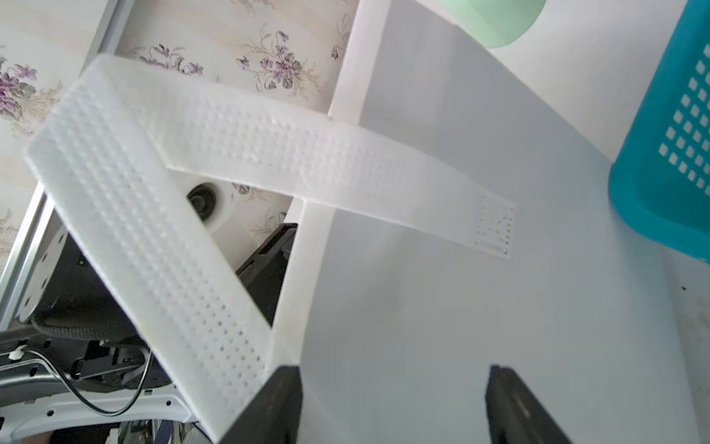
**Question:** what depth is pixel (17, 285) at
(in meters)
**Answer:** Approximately 0.643 m.

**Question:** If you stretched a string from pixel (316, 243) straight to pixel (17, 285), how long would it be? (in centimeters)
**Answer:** Roughly 75.4 cm in a straight line.

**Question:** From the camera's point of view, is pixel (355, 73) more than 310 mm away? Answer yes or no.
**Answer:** No.

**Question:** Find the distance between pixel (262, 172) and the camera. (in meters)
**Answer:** That's 0.108 m.

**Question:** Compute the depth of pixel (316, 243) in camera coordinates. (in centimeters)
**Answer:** About 11.3 cm from the camera.

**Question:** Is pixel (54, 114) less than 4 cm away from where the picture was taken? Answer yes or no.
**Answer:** No.

